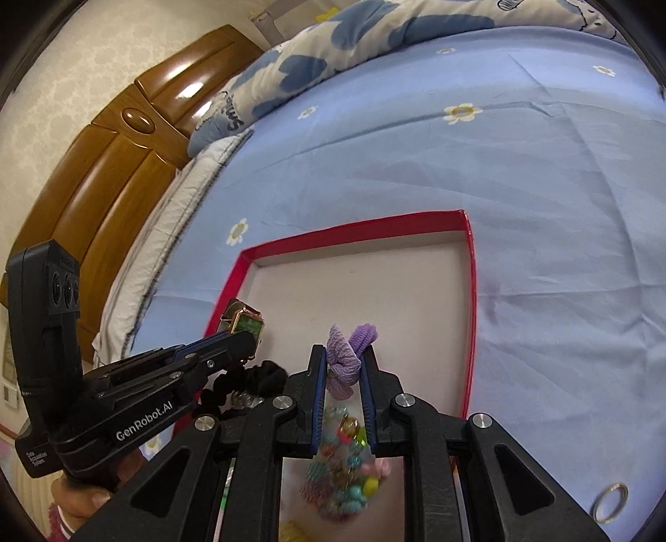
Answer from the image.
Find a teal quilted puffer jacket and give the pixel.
Can't see any teal quilted puffer jacket.
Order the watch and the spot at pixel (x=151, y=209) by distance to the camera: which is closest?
The watch.
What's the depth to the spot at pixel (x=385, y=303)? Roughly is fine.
162mm.
